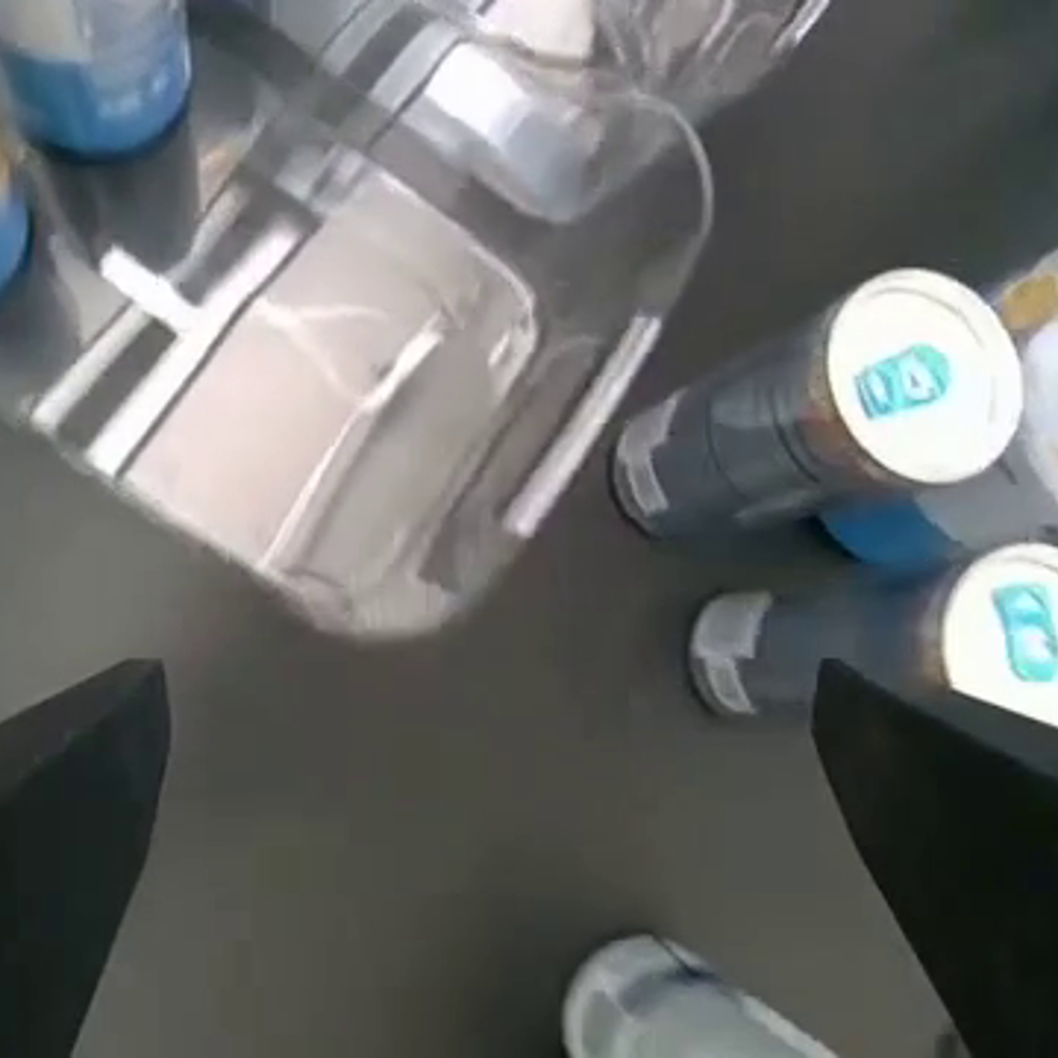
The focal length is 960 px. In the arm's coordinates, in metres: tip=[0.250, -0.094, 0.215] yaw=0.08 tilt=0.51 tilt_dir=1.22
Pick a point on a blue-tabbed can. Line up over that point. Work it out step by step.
Blue-tabbed can: at (89, 54)
Where the gripper would land: (290, 665)
Error right in the picture ≈ -0.065 m
Error up in the picture ≈ 0.174 m
Picture right, in the arm's axes = (cos(yaw), sin(yaw)) = (cos(0.08), sin(0.08)) = (0.997, 0.080)
Picture up, in the arm's axes = (-sin(yaw), cos(yaw)) = (-0.080, 0.997)
Move = error right × picture right + error up × picture up = -0.065 × (0.997, 0.080) + 0.174 × (-0.080, 0.997) = (-0.079, 0.168) m
Goal = tip + move = (0.250, -0.094) + (-0.079, 0.168) = (0.171, 0.074) m
Length of the move = √((-0.079)² + 0.168²) = 0.186 m
Lined up before moving (within 0.02 m)? 0.186 ≥ 0.02, so no
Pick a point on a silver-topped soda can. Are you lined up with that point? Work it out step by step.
Silver-topped soda can: at (868, 409)
Where the gripper would land: (290, 665)
Error right in the picture ≈ 0.121 m
Error up in the picture ≈ 0.061 m
Picture right, in the arm's axes = (cos(yaw), sin(yaw)) = (cos(0.08), sin(0.08)) = (0.997, 0.080)
Picture up, in the arm's axes = (-sin(yaw), cos(yaw)) = (-0.080, 0.997)
Move = error right × picture right + error up × picture up = 0.121 × (0.997, 0.080) + 0.061 × (-0.080, 0.997) = (0.116, 0.070) m
Goal = tip + move = (0.250, -0.094) + (0.116, 0.070) = (0.366, -0.024) m
Length of the move = √(0.116² + 0.070²) = 0.135 m
Lined up (within 0.02 m)? 0.135 ≥ 0.02, so no
